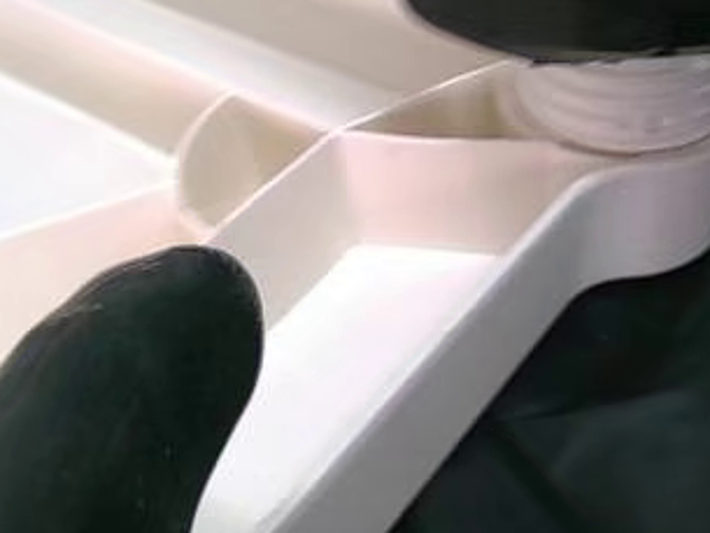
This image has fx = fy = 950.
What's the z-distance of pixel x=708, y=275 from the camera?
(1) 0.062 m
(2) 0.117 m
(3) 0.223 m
3
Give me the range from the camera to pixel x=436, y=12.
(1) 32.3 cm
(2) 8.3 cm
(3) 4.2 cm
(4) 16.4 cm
4
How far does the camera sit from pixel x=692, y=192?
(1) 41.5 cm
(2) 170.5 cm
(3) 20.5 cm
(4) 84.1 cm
3
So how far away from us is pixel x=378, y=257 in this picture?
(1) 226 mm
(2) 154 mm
1
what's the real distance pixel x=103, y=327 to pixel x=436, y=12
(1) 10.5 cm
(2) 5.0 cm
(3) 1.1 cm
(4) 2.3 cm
1
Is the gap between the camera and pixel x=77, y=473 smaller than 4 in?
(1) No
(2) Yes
2
